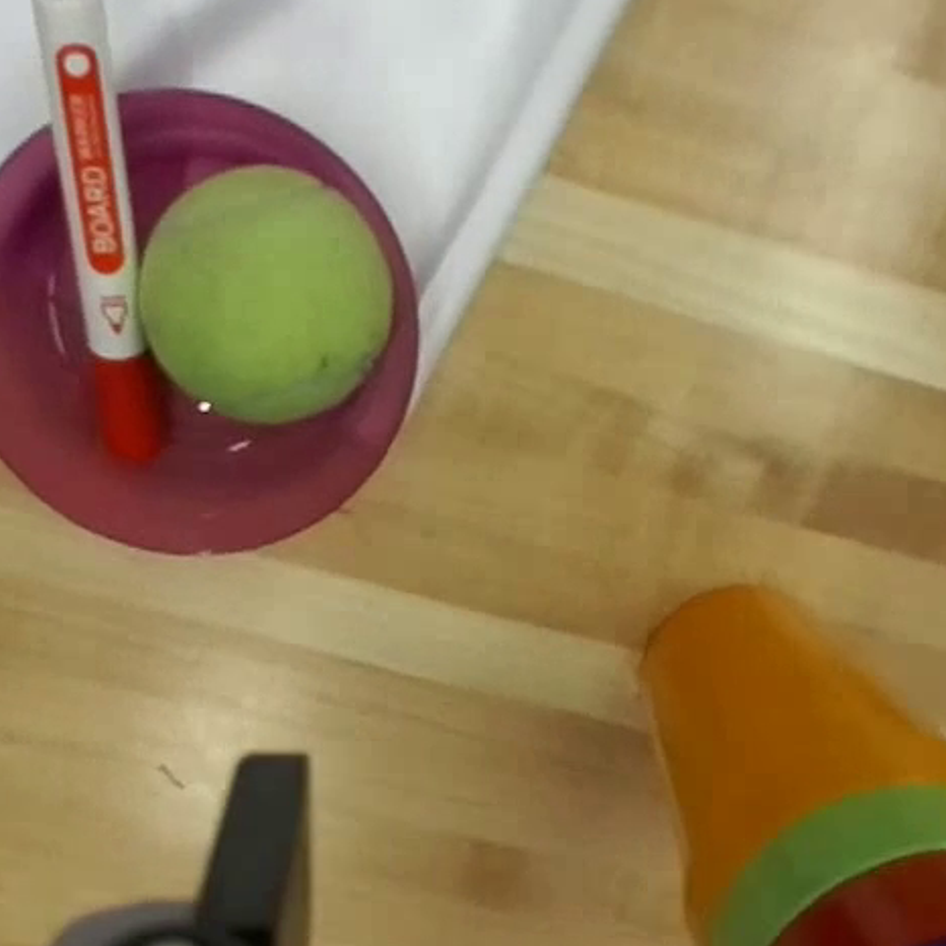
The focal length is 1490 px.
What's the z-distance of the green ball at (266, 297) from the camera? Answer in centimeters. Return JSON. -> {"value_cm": 36}
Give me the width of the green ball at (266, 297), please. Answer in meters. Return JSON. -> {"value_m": 0.06}
